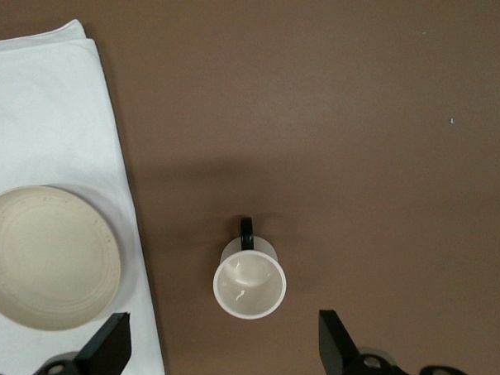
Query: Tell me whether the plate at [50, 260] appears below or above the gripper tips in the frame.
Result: above
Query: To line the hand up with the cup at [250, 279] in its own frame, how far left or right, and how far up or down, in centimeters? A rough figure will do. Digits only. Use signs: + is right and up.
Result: (2, -10)
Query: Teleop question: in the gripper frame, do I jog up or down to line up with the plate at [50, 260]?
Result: down
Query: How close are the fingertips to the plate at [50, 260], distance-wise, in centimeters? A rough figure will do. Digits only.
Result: 44
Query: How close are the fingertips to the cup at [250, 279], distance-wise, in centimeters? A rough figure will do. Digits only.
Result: 34
